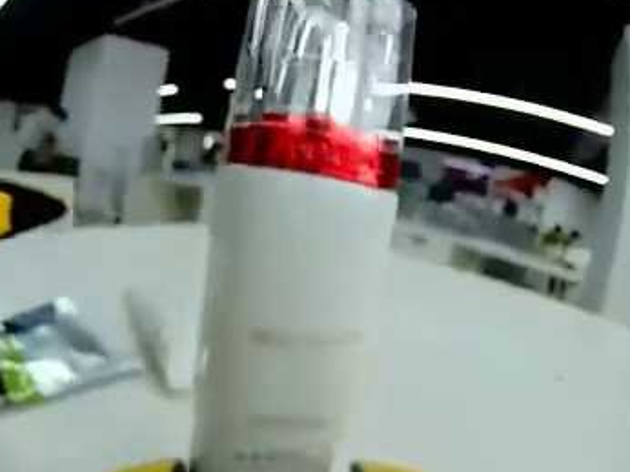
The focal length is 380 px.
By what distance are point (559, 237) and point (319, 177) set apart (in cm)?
527.5

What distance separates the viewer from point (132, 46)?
3.940 meters

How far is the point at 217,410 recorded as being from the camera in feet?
0.272

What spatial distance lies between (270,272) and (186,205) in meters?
3.349

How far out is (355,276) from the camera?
0.081 metres

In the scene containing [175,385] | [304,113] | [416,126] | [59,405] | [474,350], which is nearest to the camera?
[304,113]

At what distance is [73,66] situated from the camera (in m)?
3.854

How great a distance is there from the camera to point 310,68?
2.92 inches

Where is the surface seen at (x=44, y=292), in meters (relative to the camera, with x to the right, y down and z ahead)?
(-0.233, 0.041, 0.273)

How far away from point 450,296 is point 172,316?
408mm

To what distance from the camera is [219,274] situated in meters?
0.081

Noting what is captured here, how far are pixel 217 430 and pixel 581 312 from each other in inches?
33.82

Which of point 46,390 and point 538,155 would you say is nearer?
point 46,390

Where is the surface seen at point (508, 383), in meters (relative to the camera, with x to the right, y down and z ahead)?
(0.160, 0.111, 0.267)

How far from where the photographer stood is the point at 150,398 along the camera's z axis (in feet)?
0.556

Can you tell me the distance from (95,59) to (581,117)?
226.77 inches

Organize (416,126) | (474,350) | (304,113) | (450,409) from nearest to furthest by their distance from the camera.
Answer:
(304,113)
(450,409)
(474,350)
(416,126)

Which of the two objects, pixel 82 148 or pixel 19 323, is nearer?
pixel 19 323

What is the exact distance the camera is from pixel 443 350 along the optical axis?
313mm

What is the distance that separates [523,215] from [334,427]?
5.179 meters

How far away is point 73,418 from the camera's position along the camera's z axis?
0.136m

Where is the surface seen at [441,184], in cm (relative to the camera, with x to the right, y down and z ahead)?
(168.9, -71.4, 496.2)

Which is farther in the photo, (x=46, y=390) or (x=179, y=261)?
(x=179, y=261)
